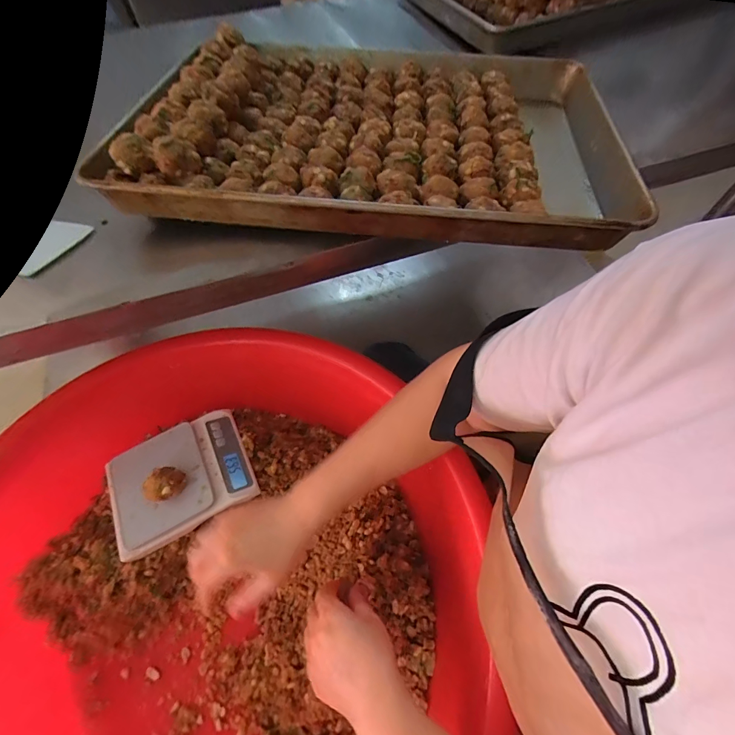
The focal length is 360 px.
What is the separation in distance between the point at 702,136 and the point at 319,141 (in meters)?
0.697

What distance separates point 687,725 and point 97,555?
0.596m

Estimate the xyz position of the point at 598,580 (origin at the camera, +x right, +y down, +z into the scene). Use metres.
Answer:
(0.124, 0.115, 0.196)

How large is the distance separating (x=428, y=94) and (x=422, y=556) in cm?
66.6

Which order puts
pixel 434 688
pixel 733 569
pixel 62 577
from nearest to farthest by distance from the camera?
1. pixel 733 569
2. pixel 434 688
3. pixel 62 577

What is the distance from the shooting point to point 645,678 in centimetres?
17.3

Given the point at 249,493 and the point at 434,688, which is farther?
the point at 249,493

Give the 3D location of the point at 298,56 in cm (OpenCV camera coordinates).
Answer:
(-11.2, -50.4, 58.8)

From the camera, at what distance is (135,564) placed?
0.479m

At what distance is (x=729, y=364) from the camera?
0.506 feet

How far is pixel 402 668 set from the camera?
423mm

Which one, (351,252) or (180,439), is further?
(180,439)

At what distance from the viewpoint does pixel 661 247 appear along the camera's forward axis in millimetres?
189

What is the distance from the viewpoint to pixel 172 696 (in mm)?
471

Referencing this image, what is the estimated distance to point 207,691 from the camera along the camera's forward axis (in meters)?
0.475

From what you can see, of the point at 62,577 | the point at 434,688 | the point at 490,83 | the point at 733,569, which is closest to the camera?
the point at 733,569

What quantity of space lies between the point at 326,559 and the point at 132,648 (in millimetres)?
292

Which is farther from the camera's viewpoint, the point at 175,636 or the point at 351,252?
the point at 175,636

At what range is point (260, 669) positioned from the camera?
0.475m

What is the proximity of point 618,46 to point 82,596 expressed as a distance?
1175mm

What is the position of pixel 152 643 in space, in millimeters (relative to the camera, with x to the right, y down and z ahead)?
(-294, 377, 497)

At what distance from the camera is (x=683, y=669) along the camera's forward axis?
15.9 cm

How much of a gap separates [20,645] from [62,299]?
42.9cm
